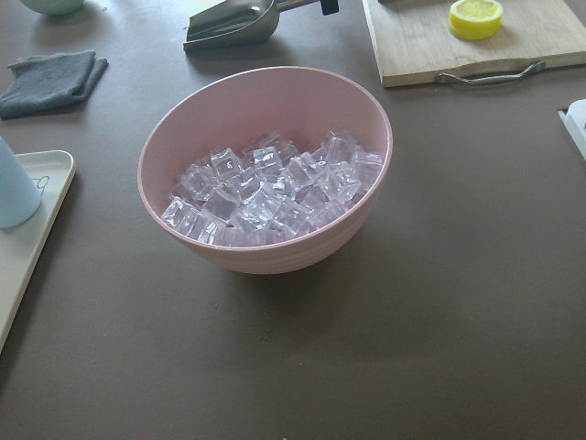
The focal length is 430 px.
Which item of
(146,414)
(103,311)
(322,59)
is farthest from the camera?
(322,59)

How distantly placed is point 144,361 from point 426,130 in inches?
13.75

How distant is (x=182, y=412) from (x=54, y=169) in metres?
0.314

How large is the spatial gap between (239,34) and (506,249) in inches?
16.13

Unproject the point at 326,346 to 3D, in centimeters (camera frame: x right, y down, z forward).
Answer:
(2.5, 9.5, 32.7)

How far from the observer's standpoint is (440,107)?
46.8 centimetres

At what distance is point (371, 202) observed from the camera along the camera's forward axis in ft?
0.949

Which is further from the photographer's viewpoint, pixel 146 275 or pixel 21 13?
pixel 21 13

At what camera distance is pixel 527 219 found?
1.229 feet

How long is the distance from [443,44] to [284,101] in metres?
0.238

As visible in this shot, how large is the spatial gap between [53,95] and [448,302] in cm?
52.1

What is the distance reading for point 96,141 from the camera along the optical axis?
48.9 centimetres

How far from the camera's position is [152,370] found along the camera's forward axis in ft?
1.077

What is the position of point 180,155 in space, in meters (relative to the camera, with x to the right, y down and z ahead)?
(-0.097, -0.058, 0.367)

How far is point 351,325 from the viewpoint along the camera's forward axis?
1.098ft

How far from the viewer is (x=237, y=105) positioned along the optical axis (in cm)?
39.2

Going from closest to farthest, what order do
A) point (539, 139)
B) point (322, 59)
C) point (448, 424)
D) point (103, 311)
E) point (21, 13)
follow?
point (448, 424) → point (103, 311) → point (539, 139) → point (322, 59) → point (21, 13)

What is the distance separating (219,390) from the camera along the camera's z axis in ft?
1.032

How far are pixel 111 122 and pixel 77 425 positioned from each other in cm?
33.7

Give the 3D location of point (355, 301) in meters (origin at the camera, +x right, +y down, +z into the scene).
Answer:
(0.051, 0.064, 0.347)

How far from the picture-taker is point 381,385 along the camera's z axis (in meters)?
0.307

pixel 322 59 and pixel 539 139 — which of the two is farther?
pixel 322 59
